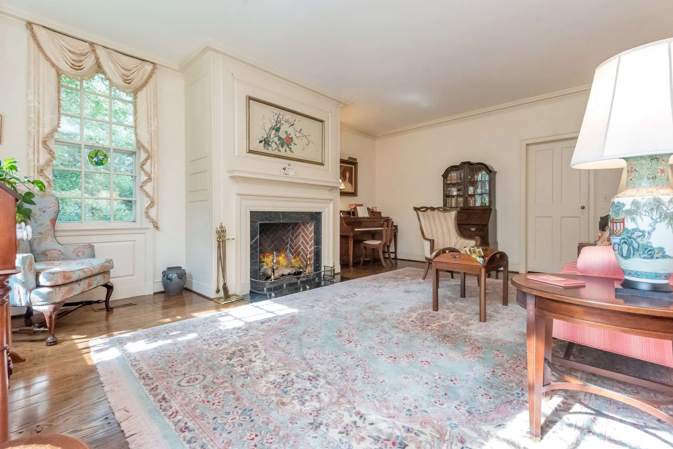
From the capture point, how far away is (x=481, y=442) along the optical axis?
3.91 feet

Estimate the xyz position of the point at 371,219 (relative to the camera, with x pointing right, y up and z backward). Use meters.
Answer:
(0.68, 0.10, -5.89)

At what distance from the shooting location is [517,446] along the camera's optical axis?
1.17 metres

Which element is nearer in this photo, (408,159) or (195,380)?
(195,380)

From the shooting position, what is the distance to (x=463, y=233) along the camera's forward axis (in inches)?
211

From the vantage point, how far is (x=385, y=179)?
22.7ft

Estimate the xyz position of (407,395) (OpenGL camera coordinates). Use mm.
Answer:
(360, -862, -1517)

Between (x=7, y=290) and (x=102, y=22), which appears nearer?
(x=7, y=290)

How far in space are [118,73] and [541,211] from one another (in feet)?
20.4

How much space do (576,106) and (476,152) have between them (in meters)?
1.52

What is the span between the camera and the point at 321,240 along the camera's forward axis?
4.71m

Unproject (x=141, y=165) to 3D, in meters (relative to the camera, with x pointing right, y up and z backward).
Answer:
(-2.26, 0.68, -3.50)

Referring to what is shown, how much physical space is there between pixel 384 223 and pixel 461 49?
2964mm

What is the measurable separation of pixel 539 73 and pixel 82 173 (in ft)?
18.8

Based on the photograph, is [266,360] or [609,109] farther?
[266,360]

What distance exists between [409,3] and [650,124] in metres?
2.43

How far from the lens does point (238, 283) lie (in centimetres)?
362

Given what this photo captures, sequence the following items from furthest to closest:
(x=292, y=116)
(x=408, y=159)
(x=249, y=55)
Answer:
(x=408, y=159), (x=292, y=116), (x=249, y=55)

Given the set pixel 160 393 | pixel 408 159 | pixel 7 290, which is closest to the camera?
pixel 7 290

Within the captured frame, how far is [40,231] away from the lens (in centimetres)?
274

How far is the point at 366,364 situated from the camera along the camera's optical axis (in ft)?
6.04

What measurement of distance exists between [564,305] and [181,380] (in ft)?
6.14

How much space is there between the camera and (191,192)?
380cm
